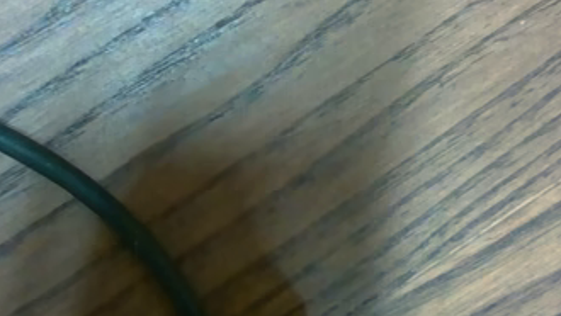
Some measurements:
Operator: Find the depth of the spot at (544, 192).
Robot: Around 10.7 centimetres.
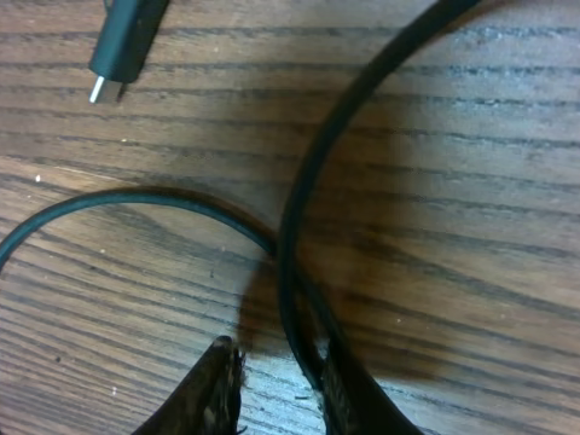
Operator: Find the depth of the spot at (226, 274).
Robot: Around 10.0 centimetres.
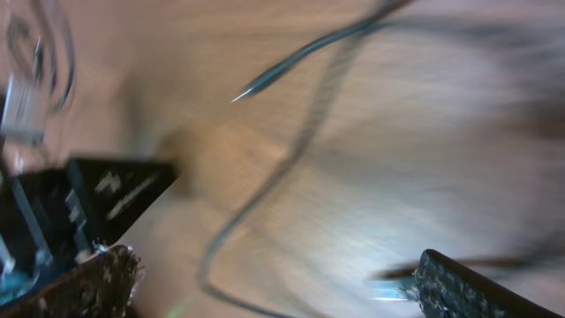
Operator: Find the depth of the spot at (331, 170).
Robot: Around 17.5 centimetres.
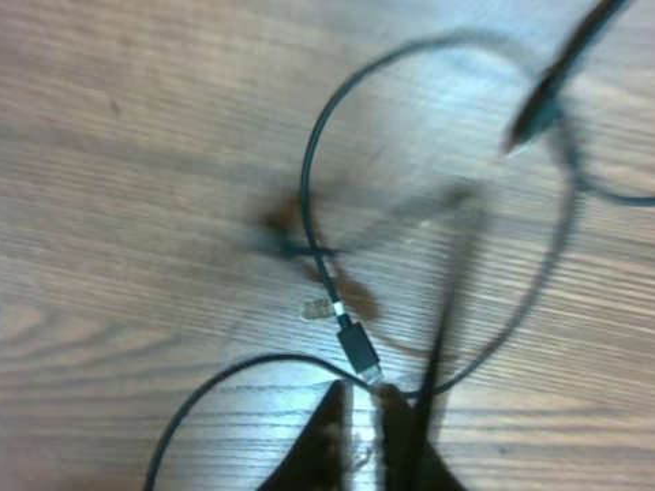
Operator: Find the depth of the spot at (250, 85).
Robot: Around 19.5 centimetres.
